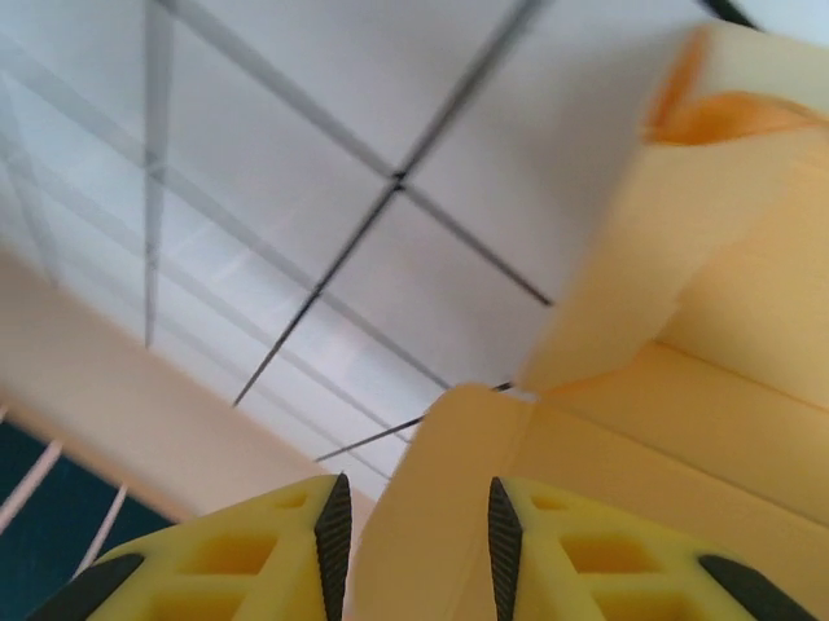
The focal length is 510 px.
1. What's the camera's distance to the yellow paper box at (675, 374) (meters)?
0.171
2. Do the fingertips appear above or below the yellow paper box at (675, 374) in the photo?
below
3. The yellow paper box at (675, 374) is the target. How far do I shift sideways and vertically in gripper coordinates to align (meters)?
0.087 right, 0.022 down
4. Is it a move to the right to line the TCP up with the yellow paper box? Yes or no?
yes
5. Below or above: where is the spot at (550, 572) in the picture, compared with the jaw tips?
below
